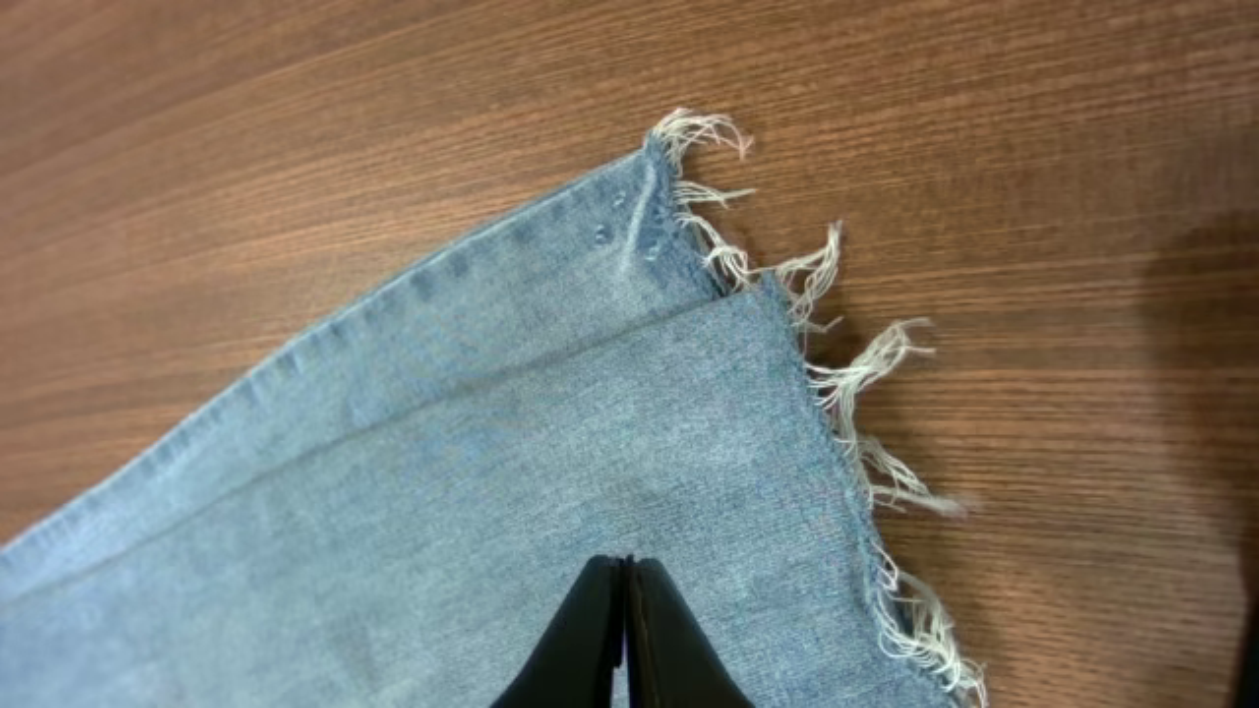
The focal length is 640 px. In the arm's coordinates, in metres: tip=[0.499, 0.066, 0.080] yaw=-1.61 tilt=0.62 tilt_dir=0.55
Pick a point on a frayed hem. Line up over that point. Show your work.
Frayed hem: at (911, 616)
Spot straight below the gripper: (742, 500)
Offset right in the image: about 0.042 m
Offset up in the image: about -0.026 m
Image right, in the arm's axes = (cos(yaw), sin(yaw)) = (cos(-1.61), sin(-1.61)) = (-0.039, -0.999)
Image up, in the arm's axes = (-sin(yaw), cos(yaw)) = (0.999, -0.039)
Move = offset right * image right + offset up * image up = 0.042 * (-0.039, -0.999) + (-0.026) * (0.999, -0.039) = (-0.028, -0.041) m
New position = tip + move = (0.499, 0.066) + (-0.028, -0.041) = (0.471, 0.025) m
Length of the move = sqrt((-0.028)^2 + (-0.041)^2) = 0.050 m
Lined up before the move (within 0.02 m)? 0.050 >= 0.02, so no
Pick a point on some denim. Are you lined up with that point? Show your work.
Denim: at (543, 412)
Spot straight below the gripper: (742, 500)
Offset right in the image: about -0.064 m
Offset up in the image: about 0.024 m
Image right, in the arm's axes = (cos(yaw), sin(yaw)) = (cos(-1.61), sin(-1.61)) = (-0.039, -0.999)
Image up, in the arm's axes = (-sin(yaw), cos(yaw)) = (0.999, -0.039)
Move = offset right * image right + offset up * image up = -0.064 * (-0.039, -0.999) + 0.024 * (0.999, -0.039) = (0.026, 0.063) m
New position = tip + move = (0.499, 0.066) + (0.026, 0.063) = (0.525, 0.129) m
Length of the move = sqrt(0.026^2 + 0.063^2) = 0.068 m
Lined up (within 0.02 m)? 0.068 >= 0.02, so no
